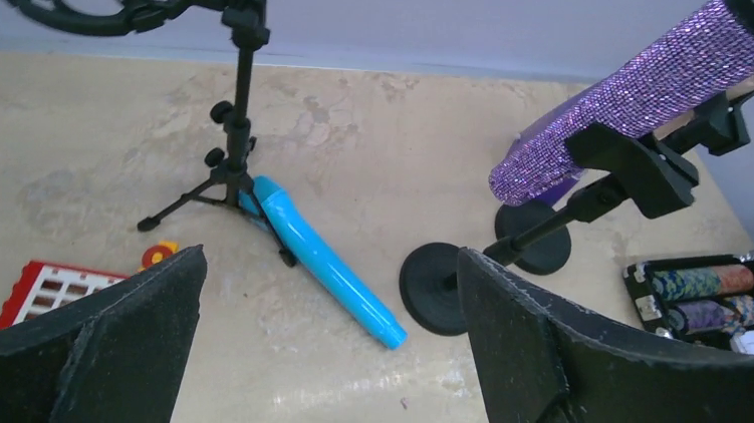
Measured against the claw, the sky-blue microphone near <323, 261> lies left.
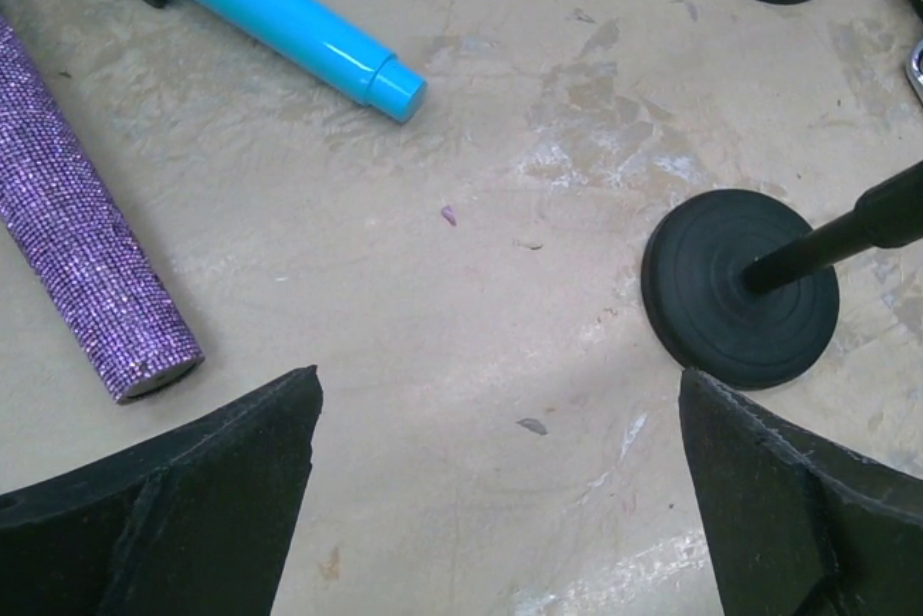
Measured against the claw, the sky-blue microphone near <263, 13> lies left.
